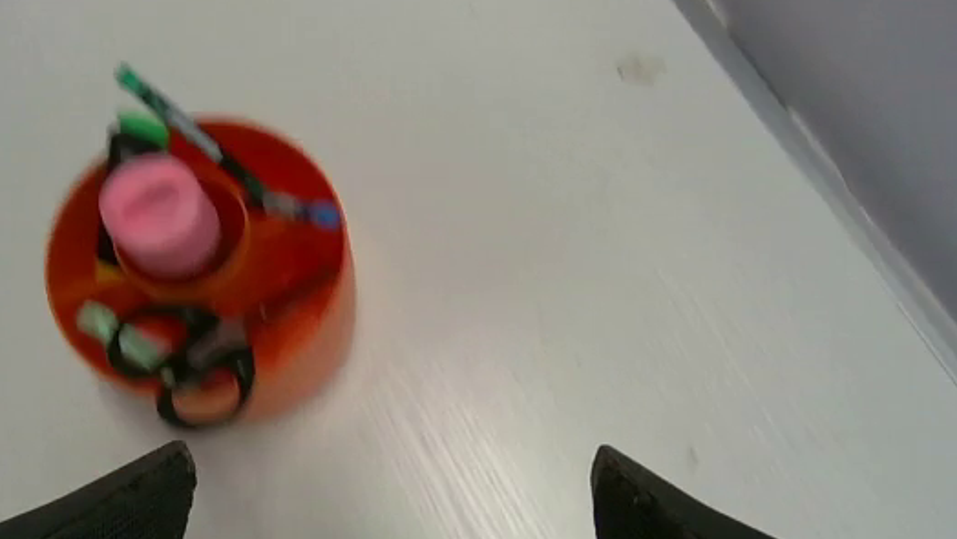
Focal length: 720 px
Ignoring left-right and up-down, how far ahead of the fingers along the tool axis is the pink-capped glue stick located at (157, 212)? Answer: Only counting the approach direction, the pink-capped glue stick located at (157, 212) is forward of the fingertip plane by 6.1 inches.
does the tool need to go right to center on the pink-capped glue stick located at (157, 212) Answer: Nope
